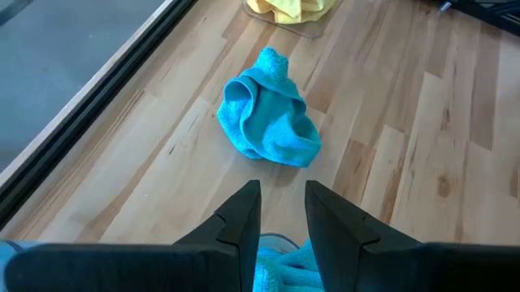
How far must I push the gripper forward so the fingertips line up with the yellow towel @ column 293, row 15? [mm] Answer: 370mm
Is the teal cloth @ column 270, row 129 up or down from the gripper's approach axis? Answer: down
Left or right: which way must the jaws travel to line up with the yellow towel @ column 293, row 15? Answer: right
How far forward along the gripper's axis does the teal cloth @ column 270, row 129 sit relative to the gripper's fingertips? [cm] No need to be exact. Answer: 21cm
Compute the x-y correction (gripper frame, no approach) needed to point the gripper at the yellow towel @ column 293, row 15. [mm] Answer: right: 39mm, up: 113mm
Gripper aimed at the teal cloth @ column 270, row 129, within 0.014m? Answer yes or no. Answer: no
